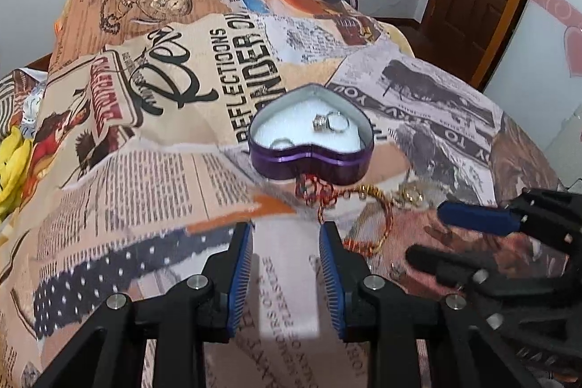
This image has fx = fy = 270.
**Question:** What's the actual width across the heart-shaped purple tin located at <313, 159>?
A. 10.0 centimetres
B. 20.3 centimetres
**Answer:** A. 10.0 centimetres

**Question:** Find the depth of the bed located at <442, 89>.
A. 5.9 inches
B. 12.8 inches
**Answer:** B. 12.8 inches

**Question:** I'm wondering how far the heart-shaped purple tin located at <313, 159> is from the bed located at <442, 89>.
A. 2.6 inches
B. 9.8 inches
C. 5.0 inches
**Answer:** B. 9.8 inches

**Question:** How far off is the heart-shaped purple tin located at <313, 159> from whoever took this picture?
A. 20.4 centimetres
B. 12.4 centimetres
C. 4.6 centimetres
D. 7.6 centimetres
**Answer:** A. 20.4 centimetres

